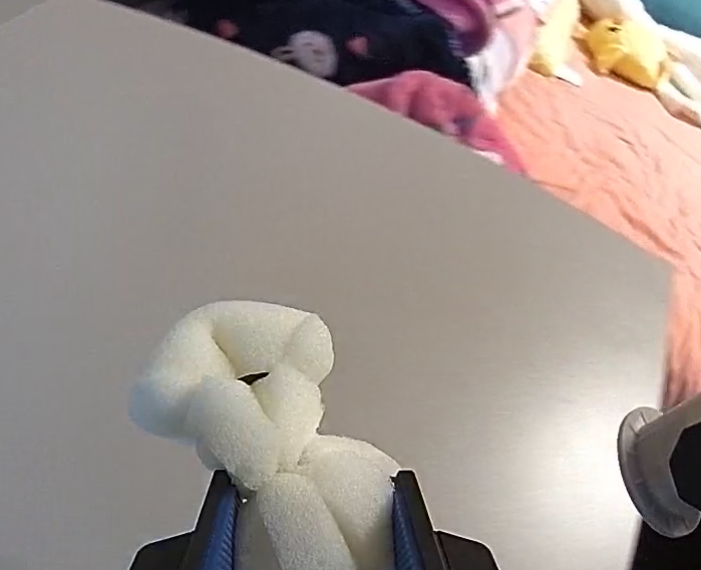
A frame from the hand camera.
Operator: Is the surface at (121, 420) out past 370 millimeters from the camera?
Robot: no
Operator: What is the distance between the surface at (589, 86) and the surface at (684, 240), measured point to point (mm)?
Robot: roughly 411 millimeters
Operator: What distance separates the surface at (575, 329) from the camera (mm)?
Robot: roughly 299 millimeters
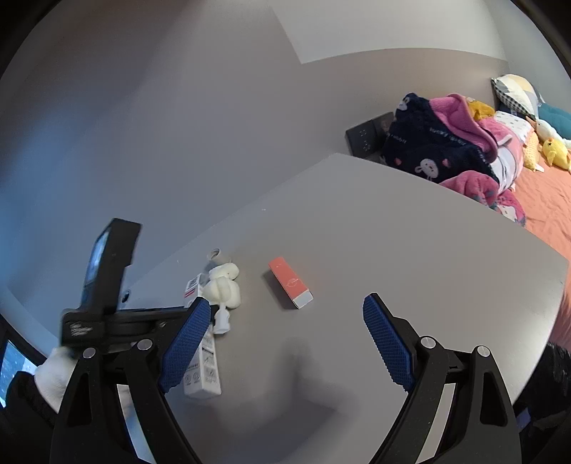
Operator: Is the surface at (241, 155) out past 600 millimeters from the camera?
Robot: no
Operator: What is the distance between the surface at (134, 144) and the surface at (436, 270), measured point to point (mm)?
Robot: roughly 463 millimeters
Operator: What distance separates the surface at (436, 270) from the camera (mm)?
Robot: roughly 173 millimeters
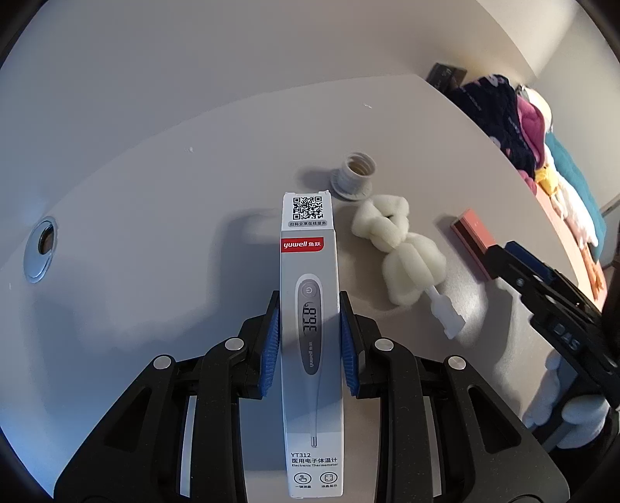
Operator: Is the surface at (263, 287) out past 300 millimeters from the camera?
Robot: no
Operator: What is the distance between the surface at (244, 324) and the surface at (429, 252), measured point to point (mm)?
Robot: roughly 113 millimeters
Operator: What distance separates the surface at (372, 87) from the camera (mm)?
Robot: roughly 256 millimeters
